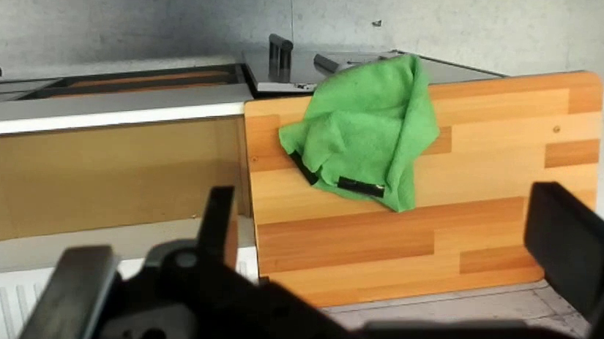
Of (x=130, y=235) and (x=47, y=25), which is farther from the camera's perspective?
(x=47, y=25)

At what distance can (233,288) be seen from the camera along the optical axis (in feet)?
0.326

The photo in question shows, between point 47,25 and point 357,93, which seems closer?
point 357,93

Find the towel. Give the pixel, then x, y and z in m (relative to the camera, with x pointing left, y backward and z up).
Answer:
(367,126), at (-0.065, -0.539, 0.044)

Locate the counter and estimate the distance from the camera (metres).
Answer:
[506,145], 0.596 metres

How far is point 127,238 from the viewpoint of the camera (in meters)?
0.652

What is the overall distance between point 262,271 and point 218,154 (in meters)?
0.155

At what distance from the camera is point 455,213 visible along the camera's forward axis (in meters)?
0.612

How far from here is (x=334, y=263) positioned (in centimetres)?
61.3

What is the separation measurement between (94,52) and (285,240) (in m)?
0.686

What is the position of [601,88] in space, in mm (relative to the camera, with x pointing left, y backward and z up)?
(-329, -592, 89)

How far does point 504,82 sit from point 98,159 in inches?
18.63

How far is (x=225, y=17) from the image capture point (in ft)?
3.527

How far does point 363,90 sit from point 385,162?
0.258 feet

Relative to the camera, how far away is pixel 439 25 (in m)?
1.128

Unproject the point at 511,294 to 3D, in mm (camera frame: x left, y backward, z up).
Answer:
(-245, -640, -147)

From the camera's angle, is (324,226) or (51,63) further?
(51,63)

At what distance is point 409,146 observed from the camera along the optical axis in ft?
1.783

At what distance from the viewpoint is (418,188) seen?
599 mm
